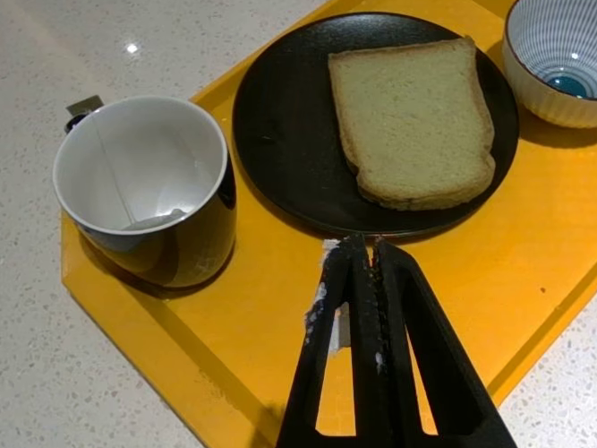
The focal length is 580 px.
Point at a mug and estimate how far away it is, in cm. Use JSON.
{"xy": [144, 186], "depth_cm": 36.2}
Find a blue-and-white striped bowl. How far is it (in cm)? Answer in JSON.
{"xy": [591, 47], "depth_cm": 43.0}
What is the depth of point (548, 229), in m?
0.391
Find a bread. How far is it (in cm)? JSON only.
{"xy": [412, 124], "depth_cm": 40.4}
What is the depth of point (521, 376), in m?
0.335
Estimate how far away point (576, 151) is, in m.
0.418
